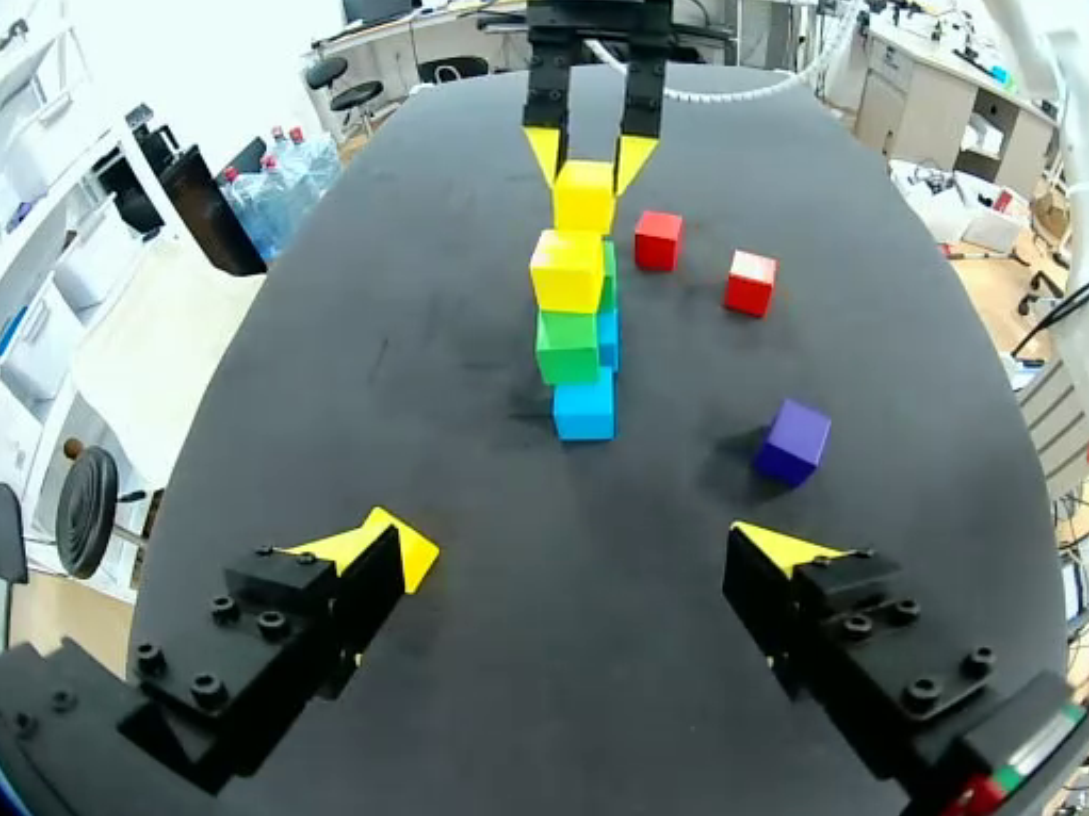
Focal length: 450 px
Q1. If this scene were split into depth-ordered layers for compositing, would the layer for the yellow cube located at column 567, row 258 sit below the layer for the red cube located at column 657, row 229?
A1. no

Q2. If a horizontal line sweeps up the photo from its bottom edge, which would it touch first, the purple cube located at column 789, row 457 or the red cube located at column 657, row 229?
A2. the purple cube

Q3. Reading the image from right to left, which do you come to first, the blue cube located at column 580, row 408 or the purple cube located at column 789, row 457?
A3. the purple cube

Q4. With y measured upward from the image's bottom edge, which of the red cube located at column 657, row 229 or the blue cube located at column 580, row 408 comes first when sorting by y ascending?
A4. the blue cube

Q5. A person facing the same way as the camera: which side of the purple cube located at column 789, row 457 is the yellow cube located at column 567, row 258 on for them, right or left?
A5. left

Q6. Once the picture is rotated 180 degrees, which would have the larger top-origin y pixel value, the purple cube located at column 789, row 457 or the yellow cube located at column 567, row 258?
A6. the yellow cube

